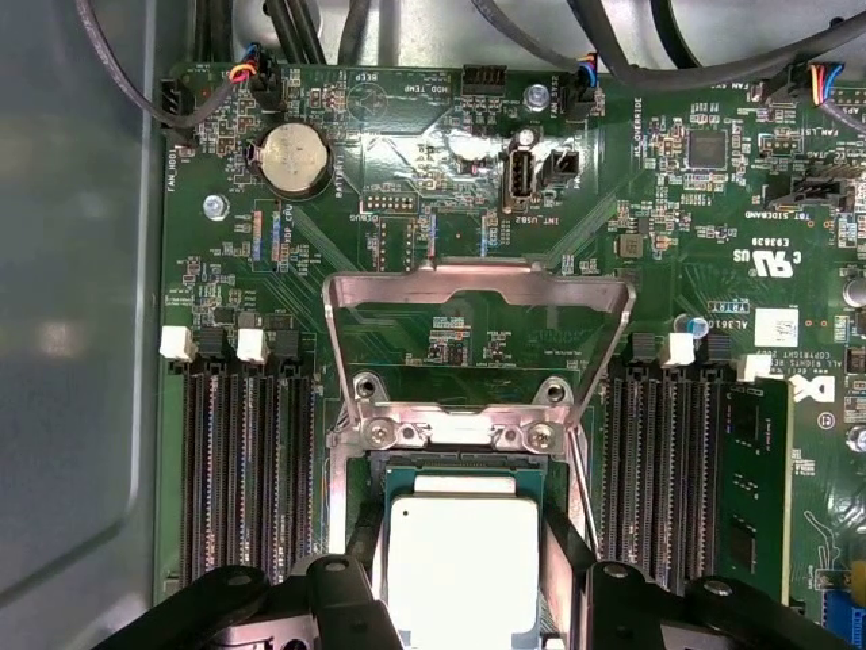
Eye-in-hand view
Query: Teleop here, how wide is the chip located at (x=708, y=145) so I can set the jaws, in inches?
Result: Maybe 0.5 inches.
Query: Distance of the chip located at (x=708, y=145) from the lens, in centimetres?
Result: It's about 16.0 centimetres away.
